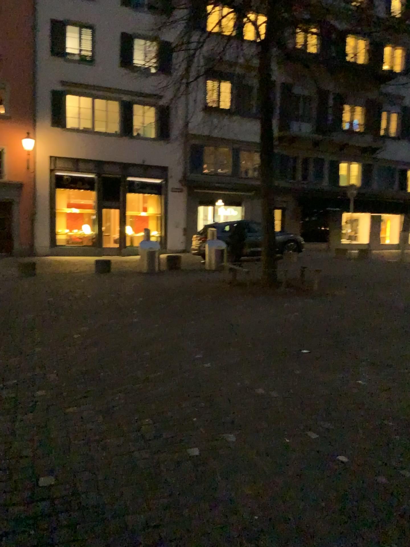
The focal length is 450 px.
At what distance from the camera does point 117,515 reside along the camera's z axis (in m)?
2.03

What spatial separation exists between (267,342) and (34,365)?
240cm

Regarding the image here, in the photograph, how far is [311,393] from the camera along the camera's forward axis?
351cm

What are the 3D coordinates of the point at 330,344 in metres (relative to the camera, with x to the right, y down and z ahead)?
(1.38, 0.83, 4.93)

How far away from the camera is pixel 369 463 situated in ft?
8.16

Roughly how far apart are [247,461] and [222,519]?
0.51 metres

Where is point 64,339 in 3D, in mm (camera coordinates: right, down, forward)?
(-1478, 762, 4770)

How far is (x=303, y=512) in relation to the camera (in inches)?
80.7

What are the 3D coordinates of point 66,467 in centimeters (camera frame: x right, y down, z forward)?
(-72, 105, 238)

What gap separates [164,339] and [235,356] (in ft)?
2.97

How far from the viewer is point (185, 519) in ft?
6.59

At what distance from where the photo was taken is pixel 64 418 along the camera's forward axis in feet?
9.69

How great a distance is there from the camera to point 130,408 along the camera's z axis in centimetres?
314

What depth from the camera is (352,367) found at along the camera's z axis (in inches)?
164

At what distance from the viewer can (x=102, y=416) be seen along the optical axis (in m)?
2.99

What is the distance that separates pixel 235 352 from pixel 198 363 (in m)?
0.52

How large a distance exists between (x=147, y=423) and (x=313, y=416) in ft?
3.70
